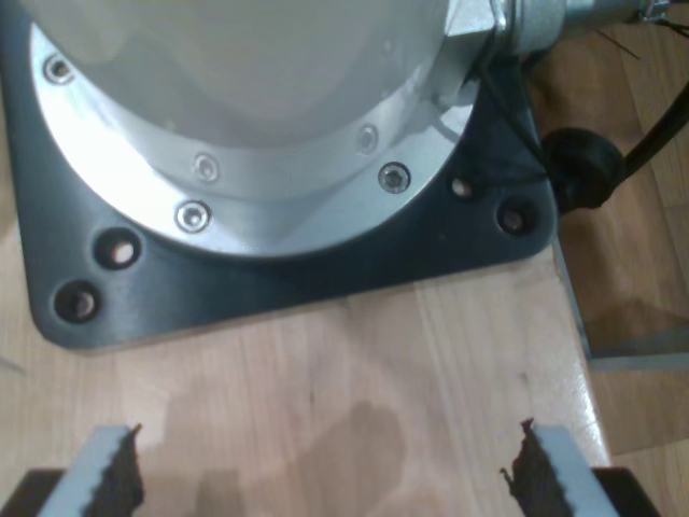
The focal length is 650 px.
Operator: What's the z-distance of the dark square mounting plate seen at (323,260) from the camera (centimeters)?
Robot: Its depth is about 18.0 centimeters.
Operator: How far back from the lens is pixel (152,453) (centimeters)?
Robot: Roughly 17.5 centimeters from the viewpoint.
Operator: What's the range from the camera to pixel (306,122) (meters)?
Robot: 0.133 meters, roughly.
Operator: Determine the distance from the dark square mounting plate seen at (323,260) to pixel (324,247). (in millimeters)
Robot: It's about 10 millimeters.
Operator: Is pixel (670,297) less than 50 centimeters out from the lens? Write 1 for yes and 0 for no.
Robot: 0
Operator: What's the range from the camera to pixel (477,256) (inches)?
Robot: Its depth is about 7.2 inches.
